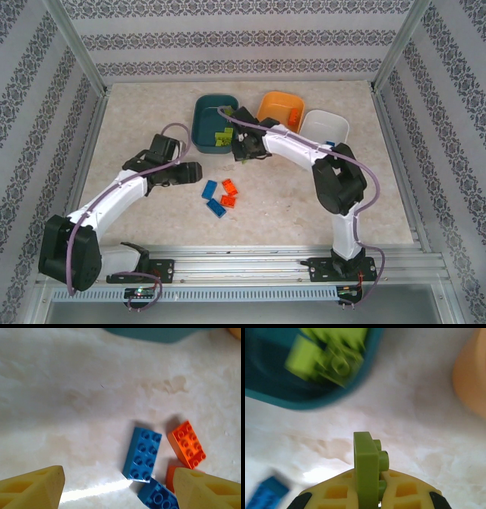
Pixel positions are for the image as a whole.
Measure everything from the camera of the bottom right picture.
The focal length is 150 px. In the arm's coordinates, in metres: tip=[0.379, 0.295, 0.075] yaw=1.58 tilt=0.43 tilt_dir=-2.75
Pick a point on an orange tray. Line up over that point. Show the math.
Orange tray: at (471, 380)
Going straight down, the gripper lands at: (376, 449)
Gap right in the image ≈ 0.069 m
Gap up in the image ≈ 0.060 m
Image right, in the arm's axes = (cos(yaw), sin(yaw)) = (cos(1.58), sin(1.58)) = (-0.009, 1.000)
Image up, in the arm's axes = (-sin(yaw), cos(yaw)) = (-1.000, -0.009)
Move = gap right × image right + gap up × image up = 0.069 × (-0.009, 1.000) + 0.060 × (-1.000, -0.009) = (-0.061, 0.068) m
Target = tip + move = (0.379, 0.295) + (-0.061, 0.068) = (0.318, 0.363) m
Length of the move = √((-0.061)² + 0.068²) = 0.091 m
Lined up before moving (within 0.02 m)? 0.091 ≥ 0.02, so no
